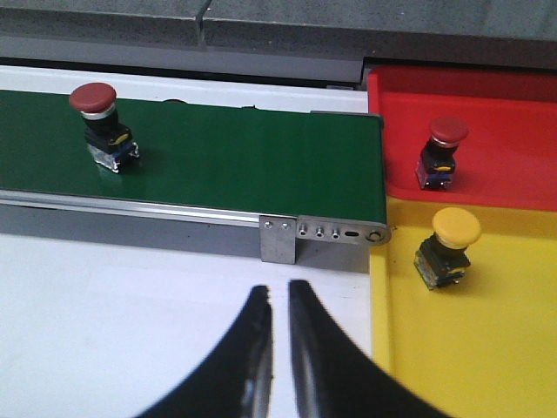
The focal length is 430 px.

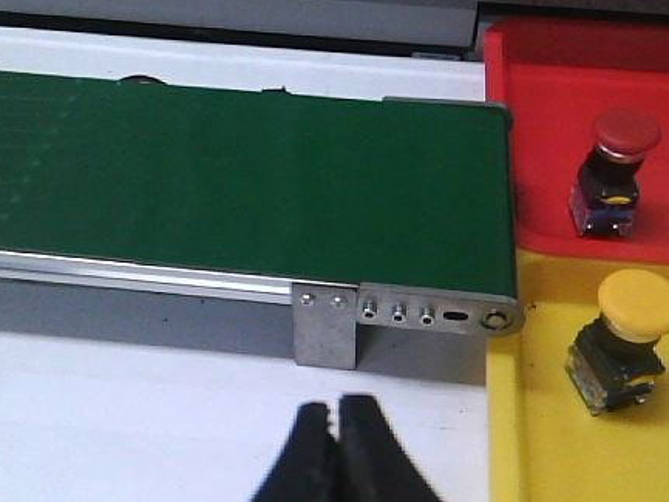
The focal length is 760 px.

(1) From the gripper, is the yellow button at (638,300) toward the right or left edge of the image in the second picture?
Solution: right
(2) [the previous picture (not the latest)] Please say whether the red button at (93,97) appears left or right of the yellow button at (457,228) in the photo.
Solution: left
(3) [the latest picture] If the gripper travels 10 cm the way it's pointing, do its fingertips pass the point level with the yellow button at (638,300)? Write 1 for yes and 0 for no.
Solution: 0
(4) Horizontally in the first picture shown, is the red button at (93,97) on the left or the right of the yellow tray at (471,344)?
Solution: left
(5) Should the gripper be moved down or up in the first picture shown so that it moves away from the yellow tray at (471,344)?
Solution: up
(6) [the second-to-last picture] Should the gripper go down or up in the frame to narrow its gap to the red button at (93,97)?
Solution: up
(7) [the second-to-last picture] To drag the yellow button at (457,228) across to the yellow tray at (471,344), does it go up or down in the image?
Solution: down
